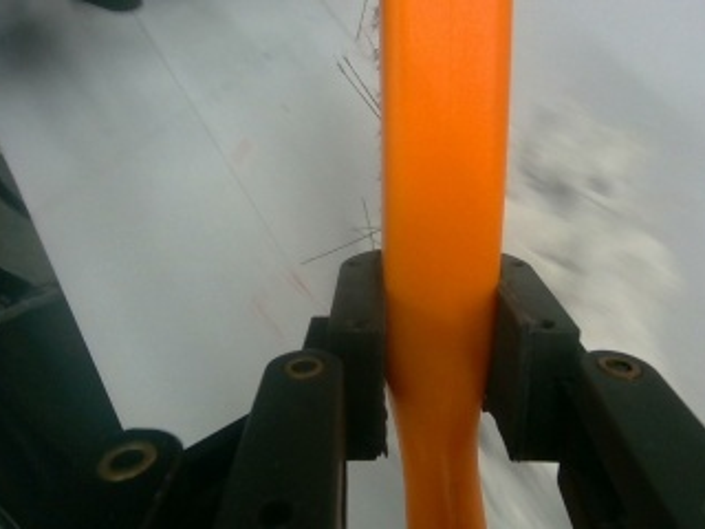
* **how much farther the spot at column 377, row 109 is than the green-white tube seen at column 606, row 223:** No green-white tube visible.
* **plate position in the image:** Not in this picture.
